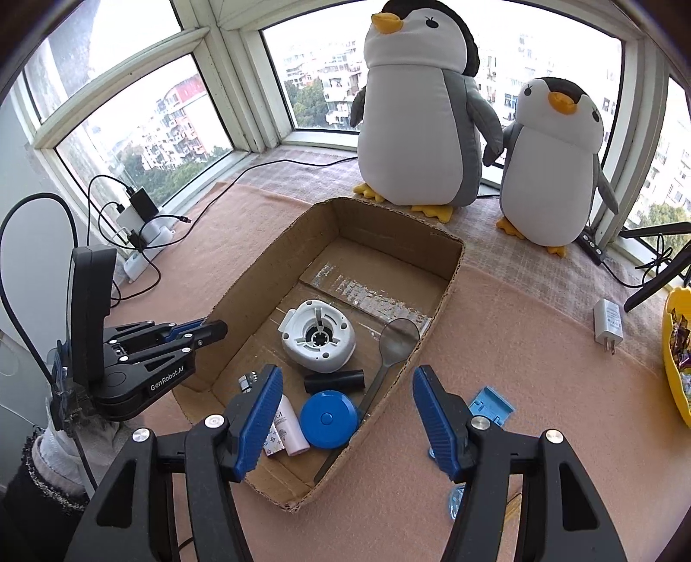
Point 427,279 lies at roughly 27.2 cm from the camera.
For point 214,417 versus point 368,225, closer to the camera is point 214,417.
The estimated depth of point 492,159 from the camera is 25.5 cm.
From the camera, point 449,185 is more distant than point 373,503 by 11.6 cm.
Judging by eye, point 349,508 is 17.3 cm from the camera.
